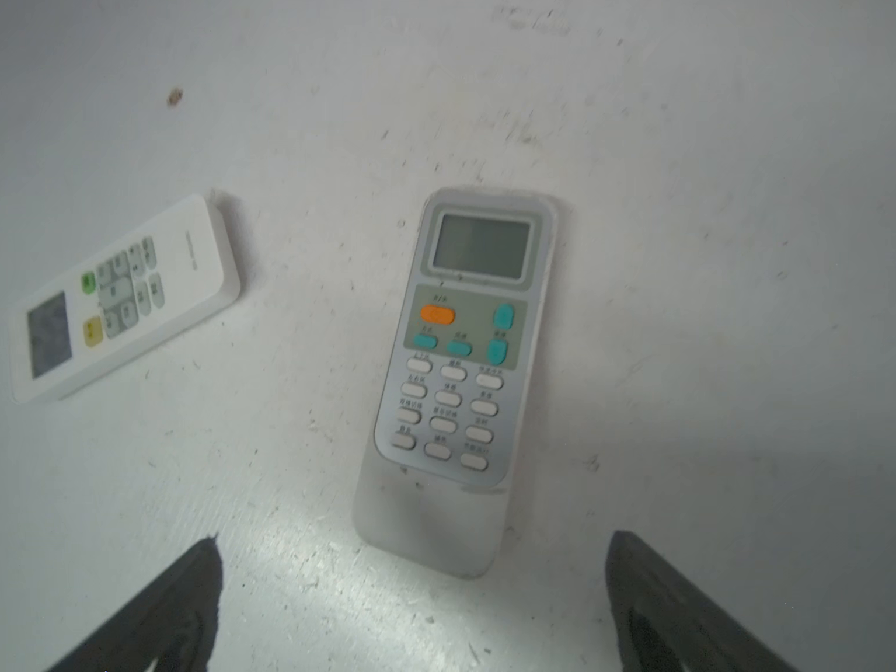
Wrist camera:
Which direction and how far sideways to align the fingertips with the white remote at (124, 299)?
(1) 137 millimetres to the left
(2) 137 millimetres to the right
1
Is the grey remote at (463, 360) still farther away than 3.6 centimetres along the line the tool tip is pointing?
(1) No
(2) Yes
2
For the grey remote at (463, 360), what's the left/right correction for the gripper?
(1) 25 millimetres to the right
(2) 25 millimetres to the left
1
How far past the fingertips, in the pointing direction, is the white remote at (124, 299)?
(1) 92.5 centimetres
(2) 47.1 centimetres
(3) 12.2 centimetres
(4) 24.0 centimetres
3
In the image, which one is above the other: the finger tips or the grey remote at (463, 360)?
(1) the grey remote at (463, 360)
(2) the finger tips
1
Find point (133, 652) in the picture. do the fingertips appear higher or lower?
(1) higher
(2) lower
1
